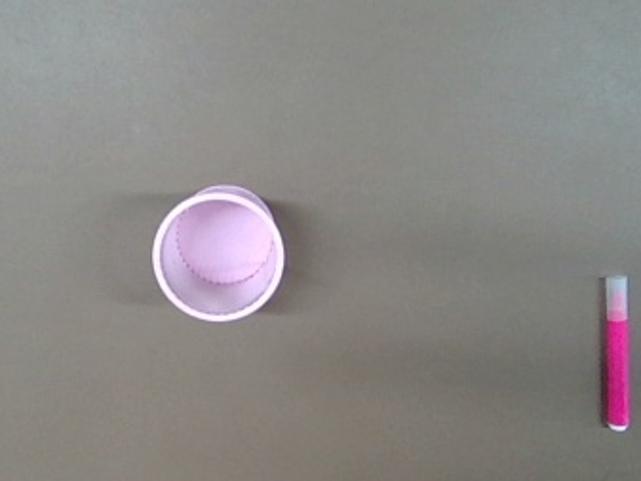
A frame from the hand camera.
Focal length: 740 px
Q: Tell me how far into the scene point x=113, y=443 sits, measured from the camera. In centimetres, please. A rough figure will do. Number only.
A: 61
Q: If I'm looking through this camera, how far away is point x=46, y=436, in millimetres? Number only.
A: 608
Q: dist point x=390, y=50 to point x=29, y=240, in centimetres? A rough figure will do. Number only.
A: 32
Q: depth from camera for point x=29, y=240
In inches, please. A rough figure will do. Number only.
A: 23
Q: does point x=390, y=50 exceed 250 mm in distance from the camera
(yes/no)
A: yes
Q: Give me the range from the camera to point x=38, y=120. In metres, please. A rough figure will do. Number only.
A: 0.57
